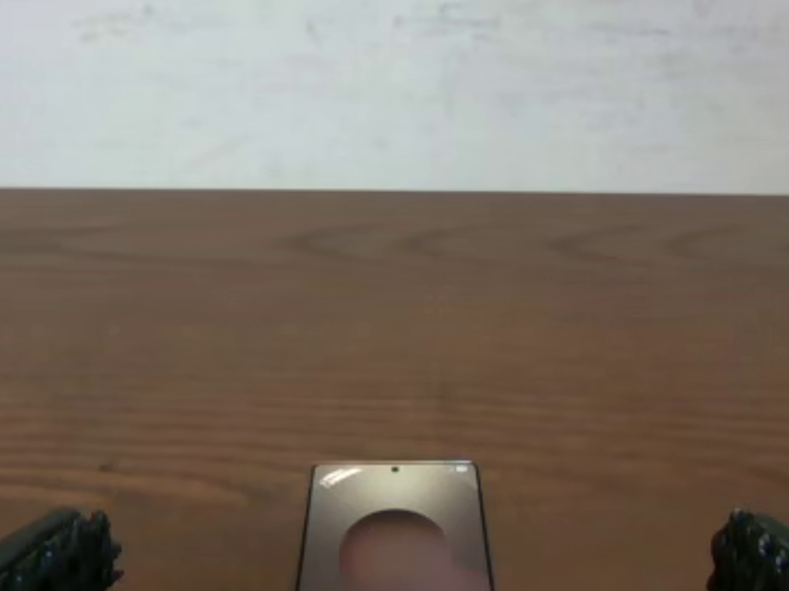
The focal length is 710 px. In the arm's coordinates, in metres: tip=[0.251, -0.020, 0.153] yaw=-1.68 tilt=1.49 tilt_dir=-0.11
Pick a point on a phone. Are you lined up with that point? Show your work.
Phone: at (392, 574)
Spot straight below the gripper: below the picture
Offset right in the picture ≈ -0.002 m
Offset up in the picture ≈ 0.125 m
Picture right, in the arm's axes = (cos(yaw), sin(yaw)) = (cos(-1.68), sin(-1.68)) = (-0.109, -0.994)
Picture up, in the arm's axes = (-sin(yaw), cos(yaw)) = (0.994, -0.109)
Move = offset right × picture right + offset up × picture up = -0.002 × (-0.109, -0.994) + 0.125 × (0.994, -0.109) = (0.124, -0.012) m
Goal = tip + move = (0.251, -0.020) + (0.124, -0.012) = (0.375, -0.032) m
Distance to move = √(0.124² + (-0.012)²) = 0.125 m
Lined up (within 0.02 m)? 0.125 ≥ 0.02, so no
